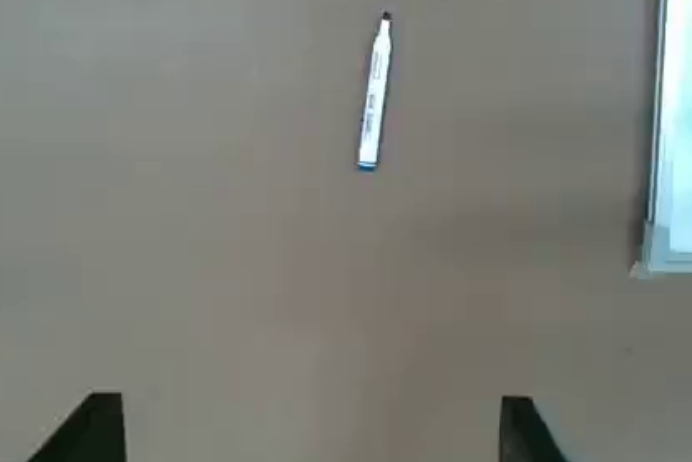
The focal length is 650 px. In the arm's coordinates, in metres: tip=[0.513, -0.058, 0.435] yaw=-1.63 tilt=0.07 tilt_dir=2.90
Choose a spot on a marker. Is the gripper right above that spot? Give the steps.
Marker: at (382, 47)
Spot straight below the gripper: (354, 159)
Gap right in the image ≈ 0.025 m
Gap up in the image ≈ 0.099 m
Image right, in the arm's axes = (cos(yaw), sin(yaw)) = (cos(-1.63), sin(-1.63)) = (-0.059, -0.998)
Image up, in the arm's axes = (-sin(yaw), cos(yaw)) = (0.998, -0.059)
Move = gap right × image right + gap up × image up = 0.025 × (-0.059, -0.998) + 0.099 × (0.998, -0.059) = (0.097, -0.031) m
Goal = tip + move = (0.513, -0.058) + (0.097, -0.031) = (0.610, -0.089) m
Distance to move = √(0.097² + (-0.031)²) = 0.102 m
Lined up (within 0.02 m)? 0.102 ≥ 0.02, so no
